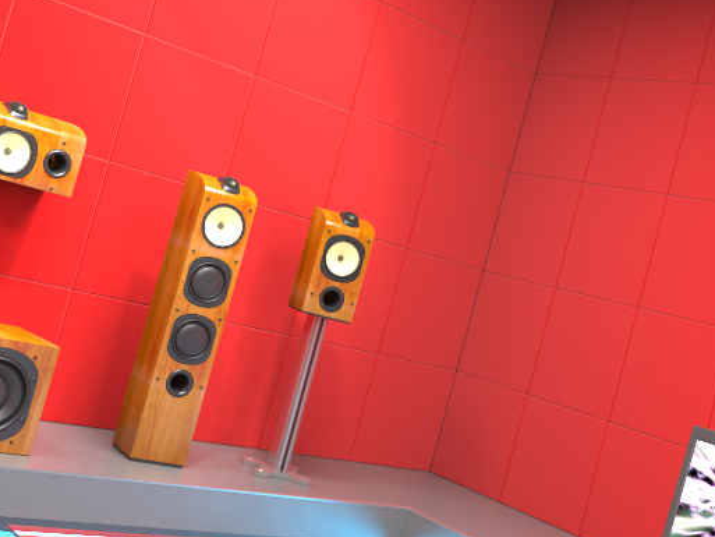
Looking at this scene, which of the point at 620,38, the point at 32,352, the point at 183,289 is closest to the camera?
the point at 32,352

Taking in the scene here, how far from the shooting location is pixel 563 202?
565 centimetres

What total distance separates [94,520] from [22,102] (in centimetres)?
151

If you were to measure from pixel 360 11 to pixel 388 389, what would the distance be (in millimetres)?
1719

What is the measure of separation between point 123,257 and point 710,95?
2.49 metres

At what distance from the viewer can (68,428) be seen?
4756 millimetres

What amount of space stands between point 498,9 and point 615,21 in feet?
1.82

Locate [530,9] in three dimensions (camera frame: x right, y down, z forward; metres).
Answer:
(0.83, -1.25, 5.89)

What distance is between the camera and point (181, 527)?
14.0ft

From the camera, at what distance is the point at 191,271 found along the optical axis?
4454 mm

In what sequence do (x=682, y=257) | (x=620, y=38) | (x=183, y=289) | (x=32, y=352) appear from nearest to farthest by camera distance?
(x=32, y=352) < (x=183, y=289) < (x=682, y=257) < (x=620, y=38)

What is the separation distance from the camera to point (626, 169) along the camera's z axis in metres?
5.39

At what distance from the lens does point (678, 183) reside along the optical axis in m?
5.15

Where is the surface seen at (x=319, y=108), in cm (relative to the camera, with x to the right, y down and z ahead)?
(-16, -68, 527)

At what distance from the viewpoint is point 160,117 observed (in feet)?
15.9

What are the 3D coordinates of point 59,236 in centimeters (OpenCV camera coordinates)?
(-109, -12, 470)

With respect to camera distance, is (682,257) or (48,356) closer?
(48,356)

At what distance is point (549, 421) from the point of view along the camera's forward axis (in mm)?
5435

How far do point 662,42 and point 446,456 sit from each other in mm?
2180

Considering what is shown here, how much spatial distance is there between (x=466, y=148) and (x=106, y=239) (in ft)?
5.94

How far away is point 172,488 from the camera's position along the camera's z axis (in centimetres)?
423

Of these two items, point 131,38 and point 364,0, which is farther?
point 364,0

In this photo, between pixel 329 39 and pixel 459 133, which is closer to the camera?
pixel 329 39
